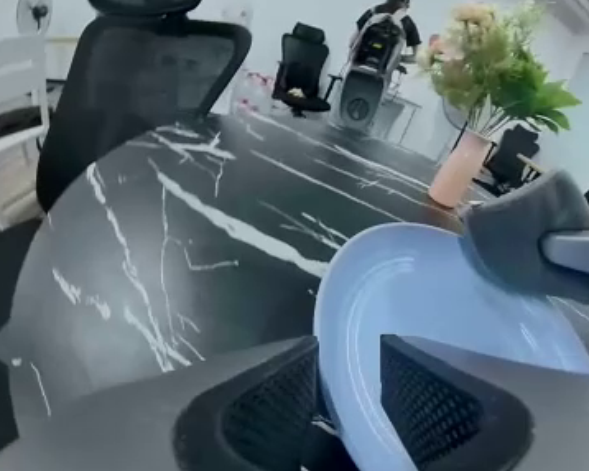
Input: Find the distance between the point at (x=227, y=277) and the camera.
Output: 18.2 cm
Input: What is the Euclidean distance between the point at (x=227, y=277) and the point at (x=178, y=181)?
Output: 13.8 cm
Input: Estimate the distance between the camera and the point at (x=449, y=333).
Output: 17.0 cm
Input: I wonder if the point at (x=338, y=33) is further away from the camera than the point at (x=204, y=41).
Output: Yes
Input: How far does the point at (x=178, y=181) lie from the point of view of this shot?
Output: 25.8 cm
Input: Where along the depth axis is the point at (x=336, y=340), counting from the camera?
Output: 14.4 cm
